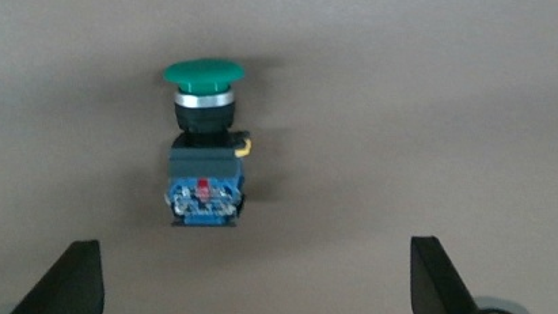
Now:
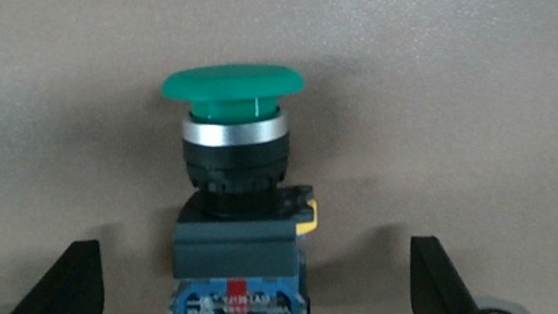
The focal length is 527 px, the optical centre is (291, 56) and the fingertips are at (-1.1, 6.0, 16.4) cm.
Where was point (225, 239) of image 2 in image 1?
[197, 158]
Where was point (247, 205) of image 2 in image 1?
[210, 139]
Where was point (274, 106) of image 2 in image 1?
[227, 86]
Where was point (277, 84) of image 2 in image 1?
[229, 74]
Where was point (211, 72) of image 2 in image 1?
[191, 64]
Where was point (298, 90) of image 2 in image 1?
[240, 77]
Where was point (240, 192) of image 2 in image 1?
[206, 132]
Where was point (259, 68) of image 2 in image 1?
[220, 63]
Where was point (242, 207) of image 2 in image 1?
[207, 140]
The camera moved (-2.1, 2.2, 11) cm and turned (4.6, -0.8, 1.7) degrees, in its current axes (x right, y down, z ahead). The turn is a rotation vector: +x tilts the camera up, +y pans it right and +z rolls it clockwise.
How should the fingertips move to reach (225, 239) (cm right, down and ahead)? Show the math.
In image 1: (197, 158)
Lens distortion: small
Without the rotation = (197, 158) rotated by (-4.6, 0.8, -1.7) degrees = (207, 205)
Disparity in y = 205 − 239 = -34 px
Pixels from centre = 205 − 56 = 149 px
Depth = (focal length × move down − pixels from centre × move ahead) / disparity = (527 × 2.2 − 149 × 11) / (-34) = (1159.4 − 1639) / (-34) = -479.6 / (-34) = 14.1 cm
Right of the camera = (x − centre x) × depth / focal length = (225 − 291) × 14.1 / 527 = -1.8 cm
Down from the camera = (y − centre y) × depth / focal length = (239 − 56) × 14.1 / 527 = 4.9 cm
Offset = (right, down, depth) − fingertips = (-1.8, 4.9, 14.1) − (-1.1, 6.0, 16.4) = (-0.7, -1.1, -2.3) cm
Between the fingers? maybe
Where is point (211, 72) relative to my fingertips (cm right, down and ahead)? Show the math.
In image 1: (191, 64)
Lens distortion: small
Without the rotation = (191, 64) rotated by (-4.6, 0.8, -1.7) degrees = (199, 109)
Disparity in y = 109 − 72 = 37 px
Pixels from centre = 109 − 56 = 53 px
Depth = (focal length × move down − pixels from centre × move ahead) / disparity = (527 × 2.2 − 53 × 11) / 37 = (1159.4 − 583) / 37 = 576.4 / 37 = 15.6 cm
Right of the camera = (x − centre x) × depth / focal length = (211 − 291) × 15.6 / 527 = -2.4 cm
Down from the camera = (y − centre y) × depth / focal length = (72 − 56) × 15.6 / 527 = 0.5 cm
Offset = (right, down, depth) − fingertips = (-2.4, 0.5, 15.6) − (-1.1, 6.0, 16.4) = (-1.3, -5.5, -0.8) cm
Between the fingers? no
